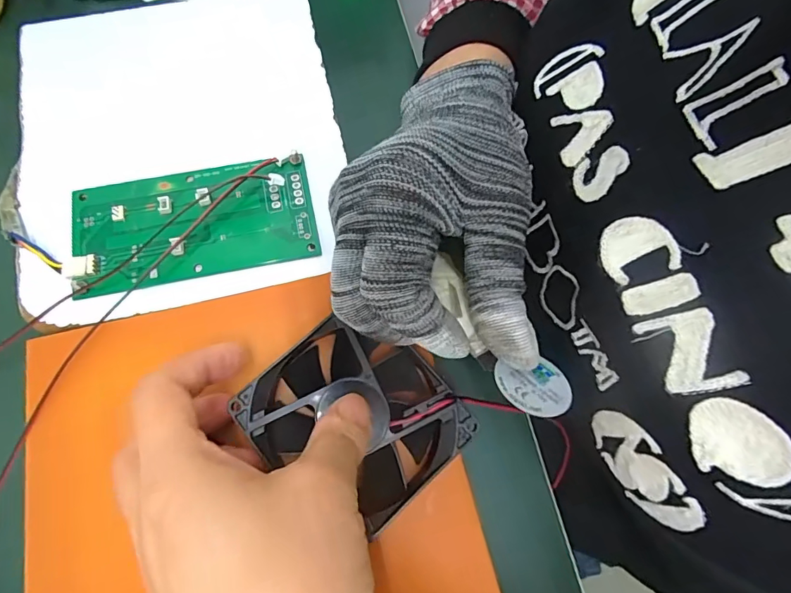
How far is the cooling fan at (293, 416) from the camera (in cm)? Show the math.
Edges: (282, 355), (417, 493)
Physical span ≈ 8.9 cm
Apparent span = sqrt((417 - 282)^2 + (493 - 355)^2) = 193 px
Focal length ≈ 450 px
Distance = focal length * physical span / apparent span = 450 * 8.9 / 193 = 20.8 cm
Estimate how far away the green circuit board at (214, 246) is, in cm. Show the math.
Edges: (71, 248), (314, 206)
Physical span ≈ 13.7 cm
Apparent span = sqrt((314 - 71)^2 + (248 - 206)^2) = 247 px
Distance = focal length * physical span / apparent span = 450 * 13.7 / 247 = 25.0 cm
